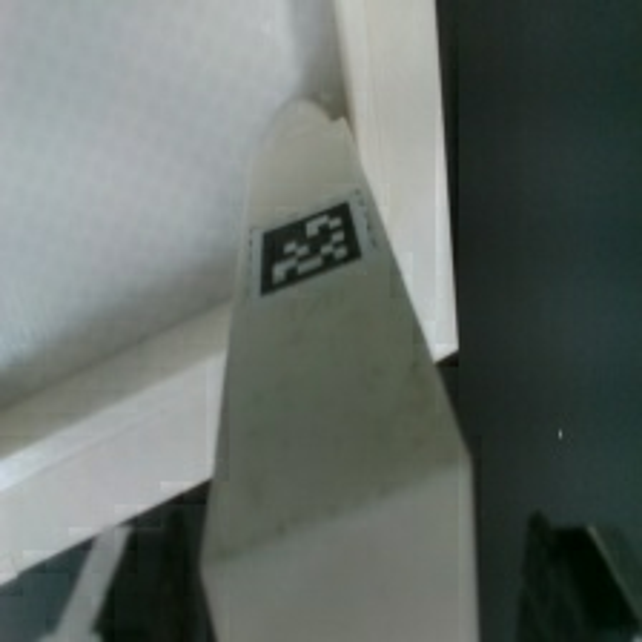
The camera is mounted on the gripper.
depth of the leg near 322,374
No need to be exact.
7 centimetres from the camera.
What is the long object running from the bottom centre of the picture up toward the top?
A white tapered furniture leg
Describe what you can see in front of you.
A white tapered post, like a furniture leg, rises toward you from the corner of a pale panel with a raised white rim. A label with a black-and-white square pattern is stuck to the post. The surface around the panel is dark, and blurry dark gripper parts show at the bottom corners of the view.
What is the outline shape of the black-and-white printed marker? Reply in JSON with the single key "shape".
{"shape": "square"}
